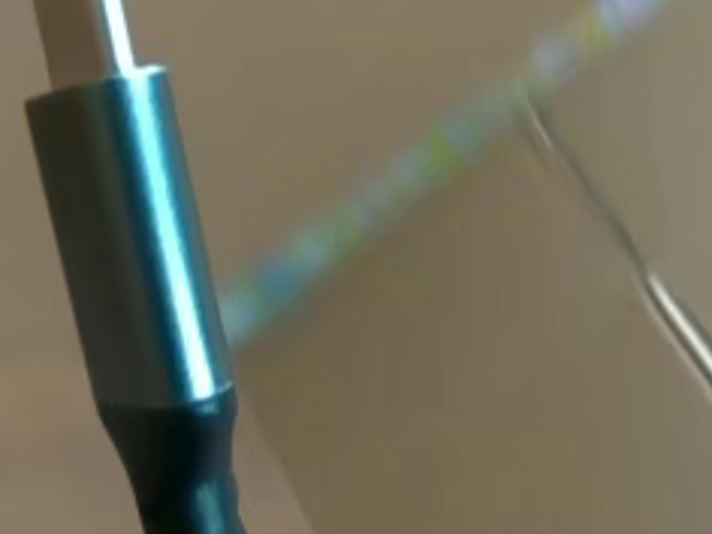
How far does the spot at pixel (502, 110) sit from the spot at pixel (653, 372) in centimeters?
Answer: 29.1
Estimate the distance that separates the spot at pixel (644, 101) and the spot at pixel (647, 221). (in centimeters)
Answer: 11.1
What's the z-distance of the spot at pixel (644, 101) from the camera in centimeters?
Answer: 93.7
Let me know the depth of the spot at pixel (414, 113). (in centimeters)
Answer: 92.8
Find the distance between the spot at pixel (408, 312) and the spot at pixel (360, 523). (in centimeters)
Answer: 23.5
Depth of the spot at pixel (360, 523) from the viewer in centimeters?
Answer: 105.9
At what distance from the camera does the spot at pixel (408, 312) appear in centimeters?
Answer: 103.9
distance from camera to the spot at pixel (502, 110) in centimeters?
Answer: 100.2
